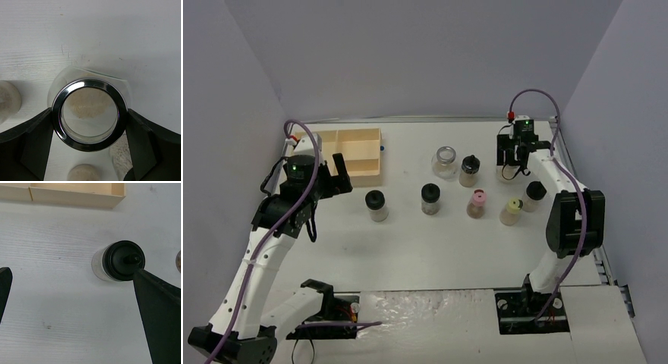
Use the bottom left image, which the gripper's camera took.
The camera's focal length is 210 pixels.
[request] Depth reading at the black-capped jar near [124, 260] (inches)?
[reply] 11.8
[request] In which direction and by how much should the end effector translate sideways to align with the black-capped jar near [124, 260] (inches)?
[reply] right by 2.7
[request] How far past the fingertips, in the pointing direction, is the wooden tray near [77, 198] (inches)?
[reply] 9.1
